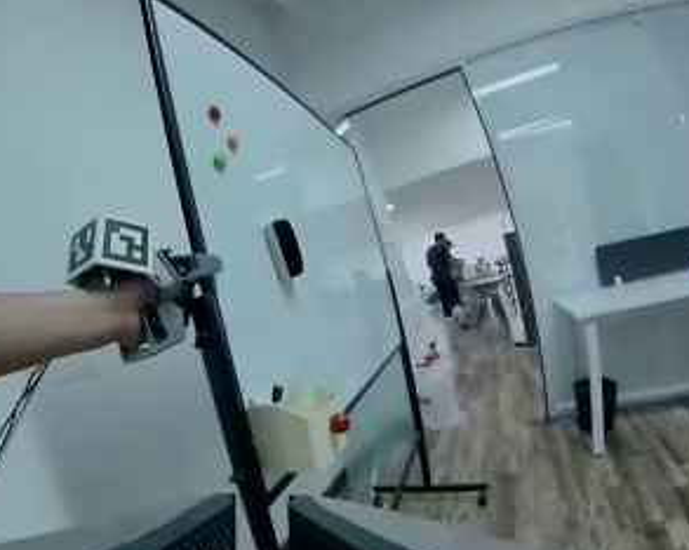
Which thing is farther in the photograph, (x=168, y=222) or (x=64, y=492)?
(x=168, y=222)

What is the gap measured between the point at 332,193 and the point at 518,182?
1.476 meters

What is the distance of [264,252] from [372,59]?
224.5 centimetres

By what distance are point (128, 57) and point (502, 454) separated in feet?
8.868

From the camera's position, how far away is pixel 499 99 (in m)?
2.117

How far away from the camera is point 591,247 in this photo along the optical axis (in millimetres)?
1990

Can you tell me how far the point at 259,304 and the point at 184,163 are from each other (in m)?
0.270

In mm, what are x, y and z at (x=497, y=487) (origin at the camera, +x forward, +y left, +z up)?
(1583, -804, -1028)

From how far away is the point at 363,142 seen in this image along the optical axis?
2539mm

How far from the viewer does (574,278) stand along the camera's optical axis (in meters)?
2.039

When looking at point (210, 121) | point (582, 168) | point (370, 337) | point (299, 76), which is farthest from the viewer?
point (299, 76)

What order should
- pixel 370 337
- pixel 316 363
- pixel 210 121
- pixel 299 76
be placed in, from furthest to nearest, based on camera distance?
pixel 299 76 > pixel 370 337 > pixel 316 363 > pixel 210 121

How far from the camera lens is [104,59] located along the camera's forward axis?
3.511 ft

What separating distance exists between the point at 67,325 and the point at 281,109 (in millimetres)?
869

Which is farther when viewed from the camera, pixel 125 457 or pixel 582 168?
pixel 582 168

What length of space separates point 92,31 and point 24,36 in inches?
12.43

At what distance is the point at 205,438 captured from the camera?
1.099 m

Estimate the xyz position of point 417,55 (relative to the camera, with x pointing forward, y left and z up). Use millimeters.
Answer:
(2250, -523, 1457)

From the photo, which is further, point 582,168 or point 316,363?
point 582,168

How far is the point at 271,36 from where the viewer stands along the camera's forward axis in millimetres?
2505

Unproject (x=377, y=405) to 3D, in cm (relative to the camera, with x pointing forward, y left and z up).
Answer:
(209.2, -21.7, -78.4)

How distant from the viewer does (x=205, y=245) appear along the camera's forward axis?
0.483 m

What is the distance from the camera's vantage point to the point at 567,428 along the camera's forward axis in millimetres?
1918
